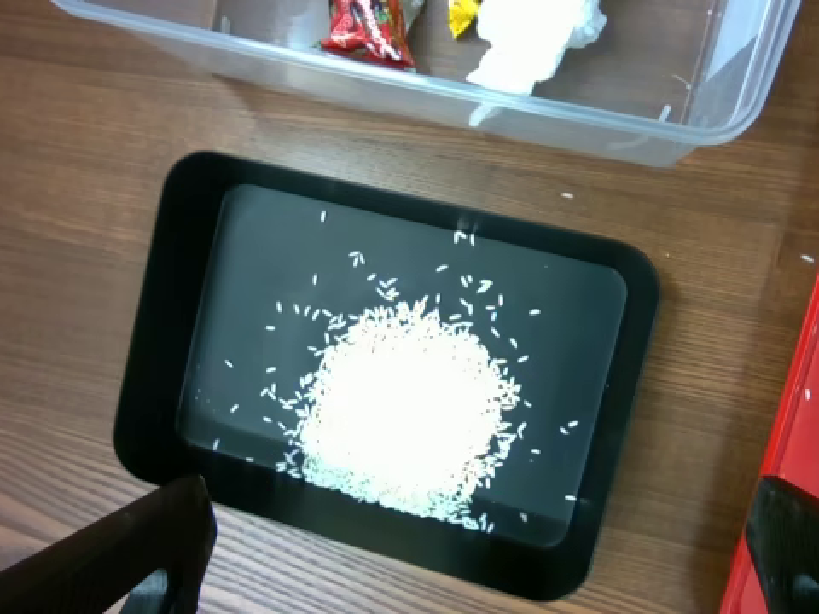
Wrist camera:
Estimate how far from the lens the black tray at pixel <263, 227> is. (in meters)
0.332 m
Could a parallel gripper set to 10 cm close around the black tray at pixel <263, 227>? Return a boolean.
False
